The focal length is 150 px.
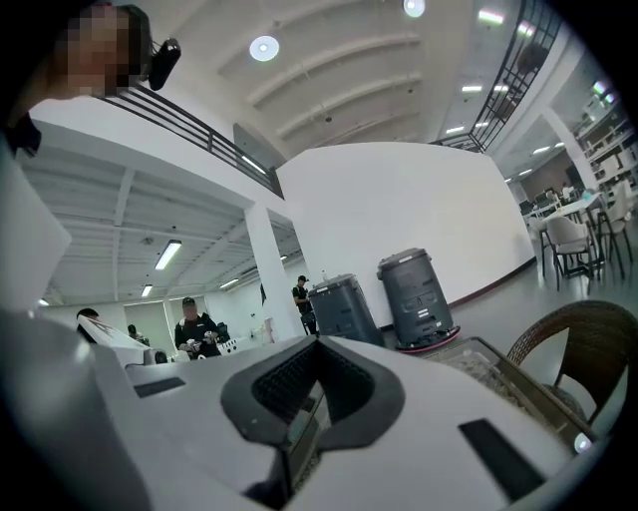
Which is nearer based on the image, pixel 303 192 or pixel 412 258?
pixel 412 258

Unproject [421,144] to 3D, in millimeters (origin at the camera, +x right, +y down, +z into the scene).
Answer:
(1753, -2007, 1922)

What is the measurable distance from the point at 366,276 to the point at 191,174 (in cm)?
243.4

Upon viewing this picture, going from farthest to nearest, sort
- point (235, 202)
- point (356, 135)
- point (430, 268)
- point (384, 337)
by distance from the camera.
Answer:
1. point (356, 135)
2. point (384, 337)
3. point (235, 202)
4. point (430, 268)

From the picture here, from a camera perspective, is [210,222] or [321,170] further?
[321,170]

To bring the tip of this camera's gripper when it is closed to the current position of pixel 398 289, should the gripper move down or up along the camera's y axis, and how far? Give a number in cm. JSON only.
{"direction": "down", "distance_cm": 23.6}

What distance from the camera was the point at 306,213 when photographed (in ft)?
8.384

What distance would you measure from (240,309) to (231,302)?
0.548 metres

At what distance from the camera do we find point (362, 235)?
2.228 meters

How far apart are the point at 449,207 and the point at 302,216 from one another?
7.821 feet

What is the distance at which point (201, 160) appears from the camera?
112.4 cm

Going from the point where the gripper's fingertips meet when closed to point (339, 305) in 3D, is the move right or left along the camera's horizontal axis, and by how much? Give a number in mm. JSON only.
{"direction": "right", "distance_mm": 215}

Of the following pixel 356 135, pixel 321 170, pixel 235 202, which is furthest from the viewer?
pixel 356 135

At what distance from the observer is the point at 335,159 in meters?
2.419

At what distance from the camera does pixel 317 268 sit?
245.8 cm

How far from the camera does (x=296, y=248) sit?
4857 mm

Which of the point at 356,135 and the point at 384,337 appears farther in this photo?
the point at 356,135

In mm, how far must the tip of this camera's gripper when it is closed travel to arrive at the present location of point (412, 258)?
1525

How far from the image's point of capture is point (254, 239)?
179.7cm

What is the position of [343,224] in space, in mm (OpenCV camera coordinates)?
(380, -579, 2328)

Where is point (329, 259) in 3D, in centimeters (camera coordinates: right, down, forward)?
(16.1, -1.1, 239.4)

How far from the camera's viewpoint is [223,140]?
1685mm

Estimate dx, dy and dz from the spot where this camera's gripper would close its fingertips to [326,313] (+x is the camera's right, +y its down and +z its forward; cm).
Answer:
(8.4, 52.2, 147.3)

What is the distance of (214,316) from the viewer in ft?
16.696

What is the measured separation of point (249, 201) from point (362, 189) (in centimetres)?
169.6

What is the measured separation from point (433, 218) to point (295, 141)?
513.1 centimetres

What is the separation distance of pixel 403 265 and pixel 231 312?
620.3 cm
